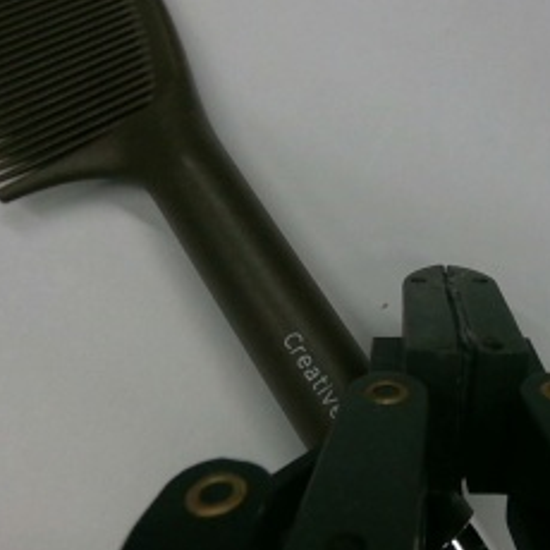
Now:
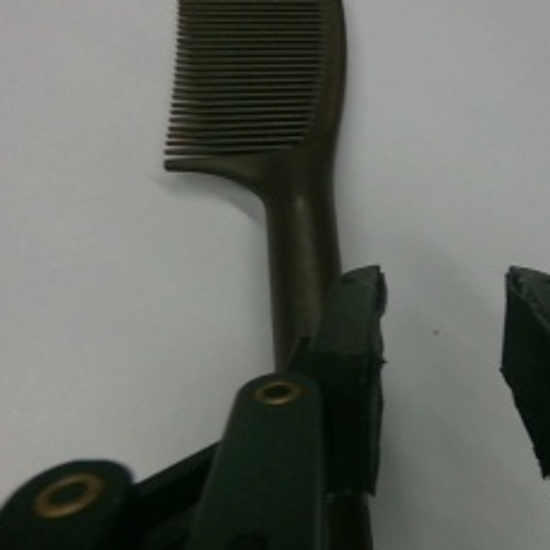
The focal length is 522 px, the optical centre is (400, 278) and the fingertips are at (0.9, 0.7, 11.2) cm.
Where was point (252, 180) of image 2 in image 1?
[113, 167]
